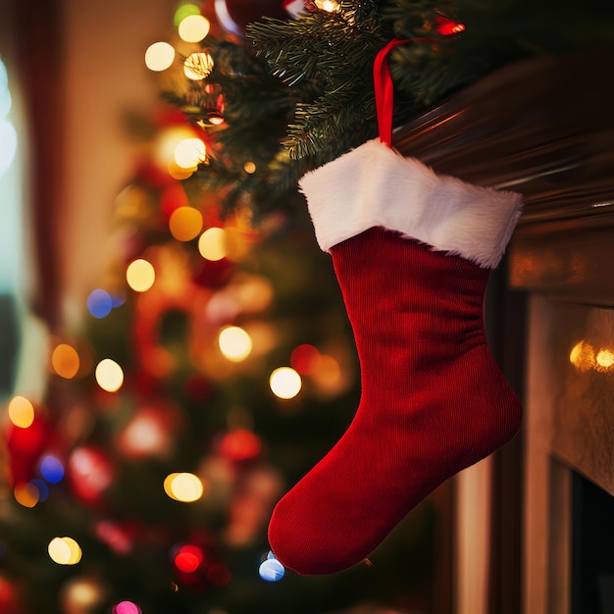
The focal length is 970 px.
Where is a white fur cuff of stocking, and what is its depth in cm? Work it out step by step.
Position in the image: (409, 204)
Endpoints: (299, 182), (515, 226)
Size in pixels = sqrt((515 - 299)**2 + (226 - 182)**2) = 220 px
Actual size ~ 21.9 cm
Depth = focal length * actual size / size in pixels = 970 * 21.9 / 220 = 96.6 cm
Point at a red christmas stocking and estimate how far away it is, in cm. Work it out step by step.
Position in the image: (401, 349)
Endpoints: (366, 555), (431, 170)
Size in pixels = sqrt((431 - 366)**2 + (555 - 170)**2) = 390 px
Actual size ~ 40.1 cm
Depth = focal length * actual size / size in pixels = 970 * 40.1 / 390 = 99.7 cm
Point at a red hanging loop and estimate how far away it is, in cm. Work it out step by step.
Position in the image: (384, 91)
Endpoints: (383, 142), (390, 40)
Size in pixels = sqrt((390 - 383)**2 + (142 - 40)**2) = 102 px
Actual size ~ 9.8 cm
Depth = focal length * actual size / size in pixels = 970 * 9.8 / 102 = 93.2 cm
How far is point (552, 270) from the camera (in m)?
1.17
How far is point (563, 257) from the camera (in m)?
1.13
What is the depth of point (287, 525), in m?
0.99
